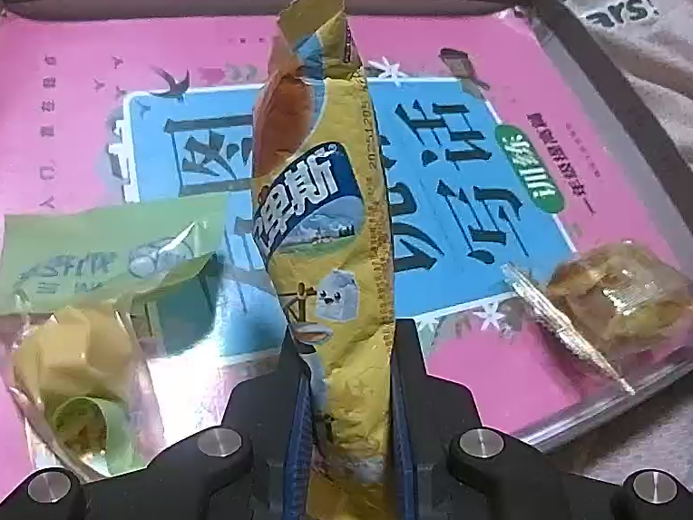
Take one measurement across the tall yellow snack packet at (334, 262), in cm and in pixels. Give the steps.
Physical size ≈ 2.3 cm
Edges: (267, 268), (391, 258)
Size in the image = √((391 - 267)² + (268 - 258)²) = 124 px
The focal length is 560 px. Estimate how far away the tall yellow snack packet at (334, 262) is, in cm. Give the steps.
Distance = focal length × physical size / size in the image = 560 × 2.3 / 124 = 10.4 cm
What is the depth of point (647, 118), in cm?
26.2
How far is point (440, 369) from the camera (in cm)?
17.7
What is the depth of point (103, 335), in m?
0.126
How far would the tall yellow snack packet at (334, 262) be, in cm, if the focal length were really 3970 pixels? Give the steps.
Distance = focal length × physical size / size in the image = 3970 × 2.3 / 124 = 73.6 cm
